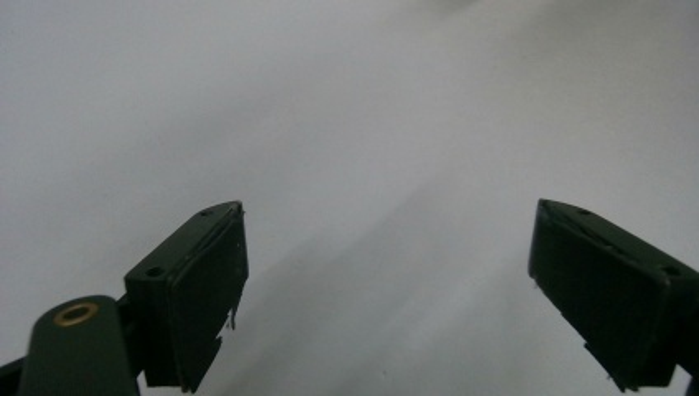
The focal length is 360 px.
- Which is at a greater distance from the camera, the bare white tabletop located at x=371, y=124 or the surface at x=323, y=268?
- the bare white tabletop located at x=371, y=124
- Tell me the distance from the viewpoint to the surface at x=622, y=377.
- 7.0 centimetres
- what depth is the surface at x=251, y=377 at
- 11.5 centimetres
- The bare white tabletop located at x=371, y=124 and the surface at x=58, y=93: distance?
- 13.7 centimetres
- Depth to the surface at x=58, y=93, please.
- 15.4 centimetres
